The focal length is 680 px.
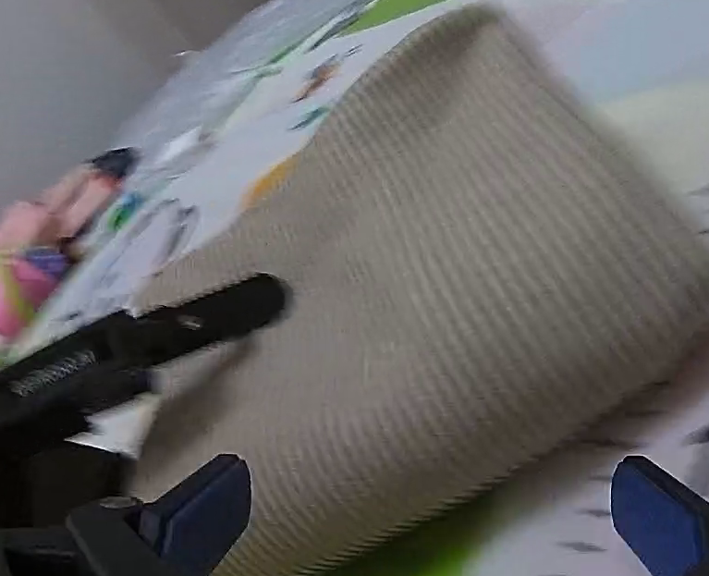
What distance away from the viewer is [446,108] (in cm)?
20.4

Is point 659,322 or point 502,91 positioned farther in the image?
point 502,91

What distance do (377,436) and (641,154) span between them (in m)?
0.154

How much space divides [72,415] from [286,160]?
0.315 meters

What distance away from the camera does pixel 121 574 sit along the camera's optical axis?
0.073 meters

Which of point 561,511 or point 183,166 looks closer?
point 561,511

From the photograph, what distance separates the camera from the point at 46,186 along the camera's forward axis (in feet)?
5.654

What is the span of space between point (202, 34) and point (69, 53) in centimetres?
50.5

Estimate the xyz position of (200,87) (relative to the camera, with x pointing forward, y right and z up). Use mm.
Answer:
(1221, -291, 370)

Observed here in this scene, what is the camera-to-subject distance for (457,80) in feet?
0.680

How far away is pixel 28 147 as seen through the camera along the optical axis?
1.700 meters

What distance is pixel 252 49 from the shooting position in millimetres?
1116

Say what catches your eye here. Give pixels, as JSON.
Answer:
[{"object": "garment", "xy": [419, 268]}]

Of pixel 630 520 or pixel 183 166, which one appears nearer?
pixel 630 520

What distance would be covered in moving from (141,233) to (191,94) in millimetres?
612

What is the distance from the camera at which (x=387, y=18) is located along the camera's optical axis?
2.057 ft

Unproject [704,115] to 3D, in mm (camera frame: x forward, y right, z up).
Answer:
(226, 128, 65)

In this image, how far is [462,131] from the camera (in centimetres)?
19.2
